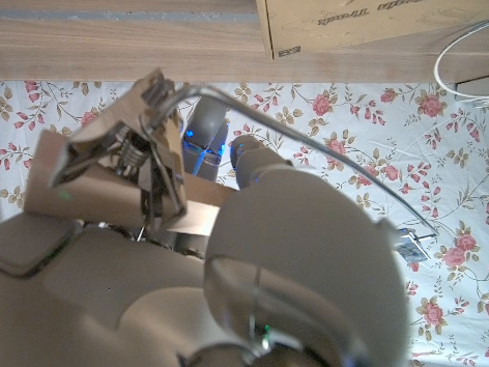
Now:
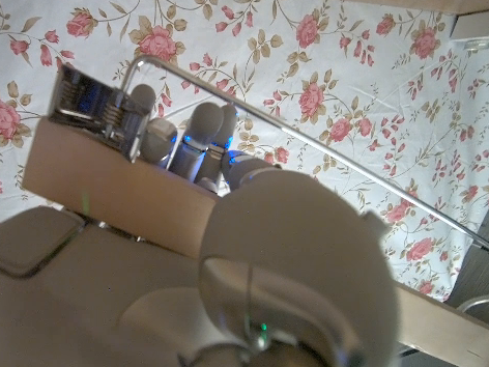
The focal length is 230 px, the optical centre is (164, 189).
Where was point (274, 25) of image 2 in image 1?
[294, 103]
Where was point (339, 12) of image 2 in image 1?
[345, 91]
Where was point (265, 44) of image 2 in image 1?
[289, 115]
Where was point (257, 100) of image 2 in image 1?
[288, 153]
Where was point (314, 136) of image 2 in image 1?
[343, 180]
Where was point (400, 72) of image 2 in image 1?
[413, 127]
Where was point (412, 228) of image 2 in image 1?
[482, 275]
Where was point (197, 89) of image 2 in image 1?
hidden
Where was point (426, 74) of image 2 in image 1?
[441, 128]
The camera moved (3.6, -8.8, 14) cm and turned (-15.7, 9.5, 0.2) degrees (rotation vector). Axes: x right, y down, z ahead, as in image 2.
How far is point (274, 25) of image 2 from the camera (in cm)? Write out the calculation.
In image 1: (294, 103)
Lens distortion: small, but non-square pixels can throw off triangulation
Depth by eye ≈ 41.9 cm
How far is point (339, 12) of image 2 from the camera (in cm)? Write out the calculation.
In image 1: (345, 91)
Lens distortion: small, but non-square pixels can throw off triangulation
Depth by eye ≈ 43.7 cm
